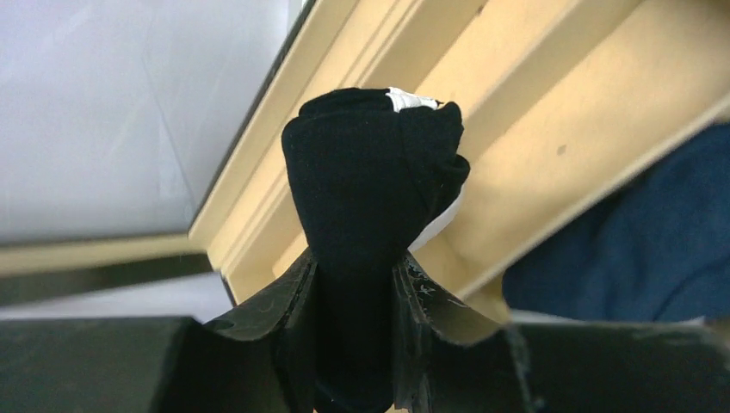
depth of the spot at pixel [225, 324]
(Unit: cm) 7.2 cm
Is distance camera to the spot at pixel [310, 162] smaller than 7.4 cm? no
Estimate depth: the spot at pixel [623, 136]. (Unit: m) 0.157 m
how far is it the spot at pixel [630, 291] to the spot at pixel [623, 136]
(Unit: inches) 2.8 in
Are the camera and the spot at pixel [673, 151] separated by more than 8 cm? yes
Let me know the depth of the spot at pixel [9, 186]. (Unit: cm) 17.8 cm
